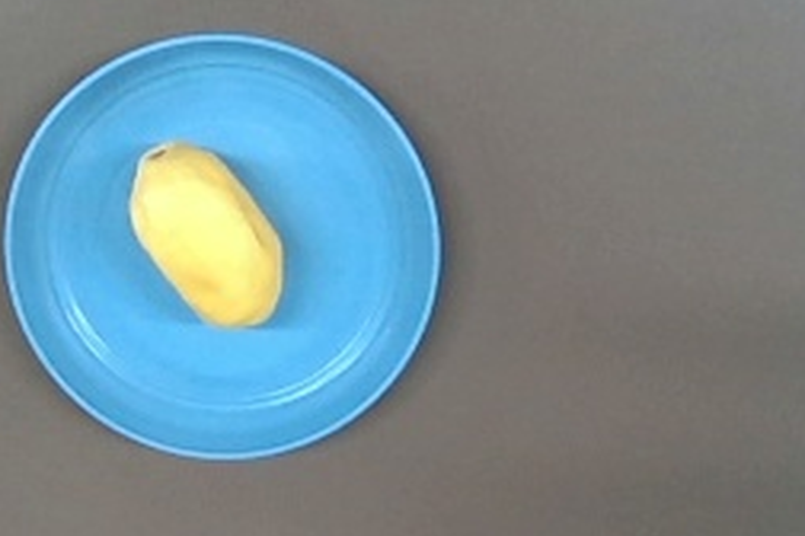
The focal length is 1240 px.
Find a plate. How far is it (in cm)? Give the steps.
Pixel: (333, 170)
Opposite edges: (4, 245), (439, 245)
Apparent size = 439 − 4 = 435 px
Real size ≈ 19.9 cm
Distance = focal length × real size ÷ apparent size = 1240 × 19.9 ÷ 435 = 56.7 cm
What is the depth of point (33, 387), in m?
0.600
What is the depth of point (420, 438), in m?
0.600
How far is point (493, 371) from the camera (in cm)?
59.3
